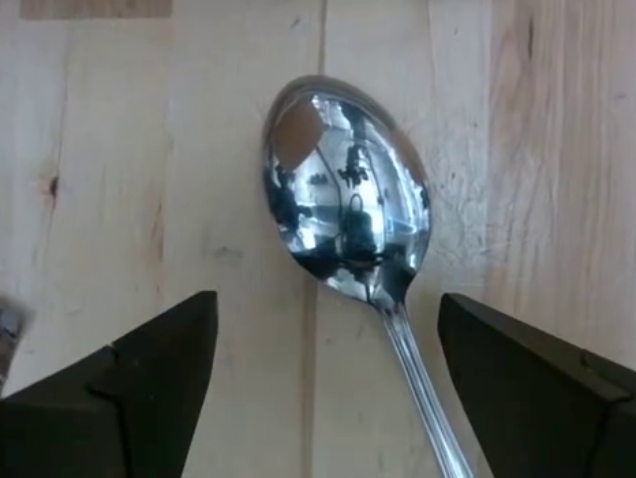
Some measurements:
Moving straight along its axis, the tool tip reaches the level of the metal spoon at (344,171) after 0.010m.
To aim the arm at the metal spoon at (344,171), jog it 0.003m right and 0.032m up.
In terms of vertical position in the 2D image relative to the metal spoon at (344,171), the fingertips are further down.
